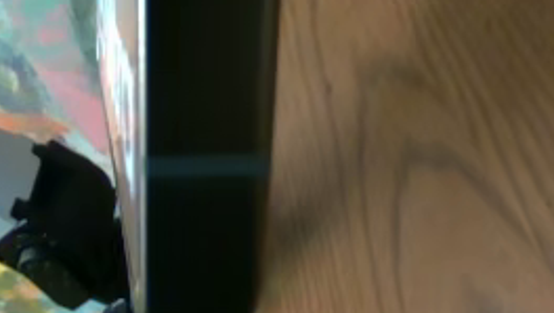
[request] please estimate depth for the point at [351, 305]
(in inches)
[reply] Roughly 15.6 inches.
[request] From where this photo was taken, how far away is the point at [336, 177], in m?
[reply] I'd say 0.459 metres.
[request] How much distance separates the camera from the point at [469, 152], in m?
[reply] 0.377 metres or so.
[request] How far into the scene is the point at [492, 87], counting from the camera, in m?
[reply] Somewhere near 0.384 metres.
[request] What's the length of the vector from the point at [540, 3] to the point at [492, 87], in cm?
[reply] About 5.0 centimetres.
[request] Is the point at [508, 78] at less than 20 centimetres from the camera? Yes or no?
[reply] no
